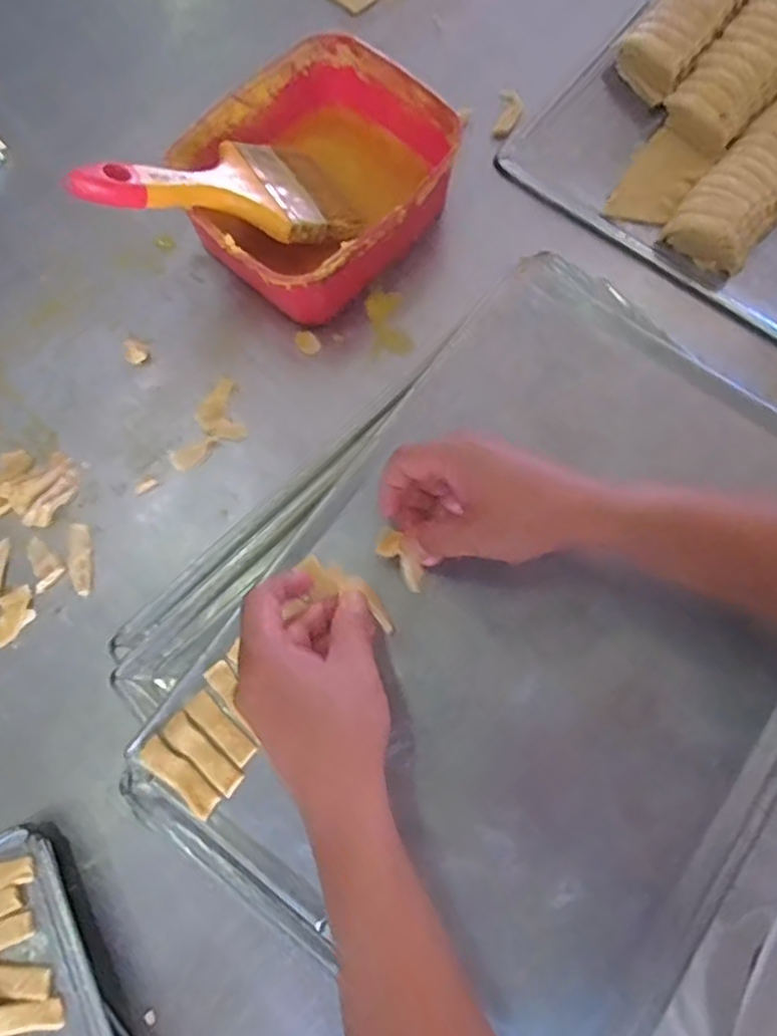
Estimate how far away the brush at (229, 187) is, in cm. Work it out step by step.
Opposite edges: (73, 170), (359, 228)
Actual size parallel to the image plane ≈ 21.1 cm
Size in pixels = √((359 − 73)² + (228 − 170)²) = 292 px
Focal length ≈ 640 px
Distance = focal length × actual size ÷ size in pixels = 640 × 21.1 ÷ 292 = 46.2 cm
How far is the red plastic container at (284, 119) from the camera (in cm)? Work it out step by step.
Opposite edges: (218, 262), (416, 79)
Actual size parallel to the image plane ≈ 21.3 cm
Size in pixels = √((416 − 218)² + (262 − 79)²) = 270 px
Distance = focal length × actual size ÷ size in pixels = 640 × 21.3 ÷ 270 = 50.5 cm
